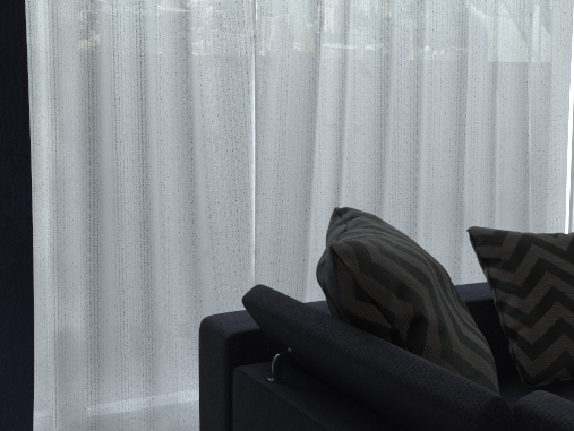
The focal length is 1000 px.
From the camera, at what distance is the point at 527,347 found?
2.20 m

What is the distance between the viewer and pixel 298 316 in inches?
71.9

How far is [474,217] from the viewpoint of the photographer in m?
3.11

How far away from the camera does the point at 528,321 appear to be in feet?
7.28

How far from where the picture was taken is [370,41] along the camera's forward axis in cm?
286

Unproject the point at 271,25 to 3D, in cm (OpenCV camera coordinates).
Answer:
(-4, -51, 272)

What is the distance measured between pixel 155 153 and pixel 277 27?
0.49 metres

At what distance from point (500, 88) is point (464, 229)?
0.46 meters

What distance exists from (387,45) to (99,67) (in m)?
0.82

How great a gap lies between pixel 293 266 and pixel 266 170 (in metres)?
0.28

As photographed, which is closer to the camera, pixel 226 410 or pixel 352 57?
pixel 226 410

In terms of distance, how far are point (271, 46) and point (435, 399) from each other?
1534 mm

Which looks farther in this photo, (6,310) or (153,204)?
(153,204)

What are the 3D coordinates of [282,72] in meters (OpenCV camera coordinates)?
(-0.01, -0.40, 2.79)

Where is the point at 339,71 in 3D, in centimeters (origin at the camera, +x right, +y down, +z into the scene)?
(15, -41, 282)

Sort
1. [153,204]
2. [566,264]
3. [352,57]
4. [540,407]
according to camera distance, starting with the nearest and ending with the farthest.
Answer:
[540,407] < [566,264] < [153,204] < [352,57]

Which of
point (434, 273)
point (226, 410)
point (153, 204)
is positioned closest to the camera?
point (434, 273)

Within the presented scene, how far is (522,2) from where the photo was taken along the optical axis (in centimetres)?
303

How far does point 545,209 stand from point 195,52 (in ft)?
4.21

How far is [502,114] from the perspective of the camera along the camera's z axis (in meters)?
3.12

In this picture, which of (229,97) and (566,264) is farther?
(229,97)

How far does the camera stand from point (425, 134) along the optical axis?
118 inches

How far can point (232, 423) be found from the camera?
2.07 metres
